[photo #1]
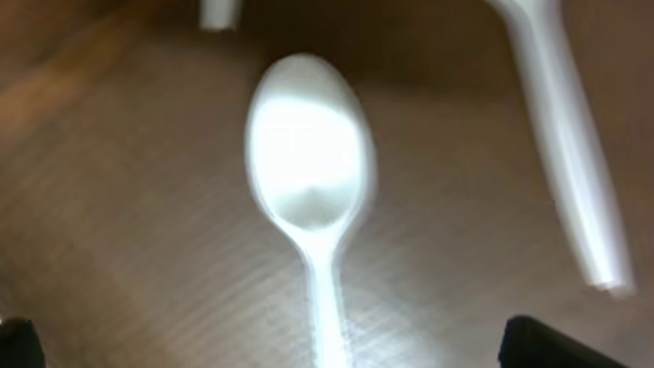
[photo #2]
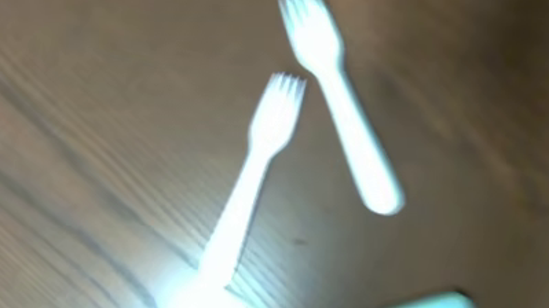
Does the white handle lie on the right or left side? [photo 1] Right.
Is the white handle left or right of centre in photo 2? Right.
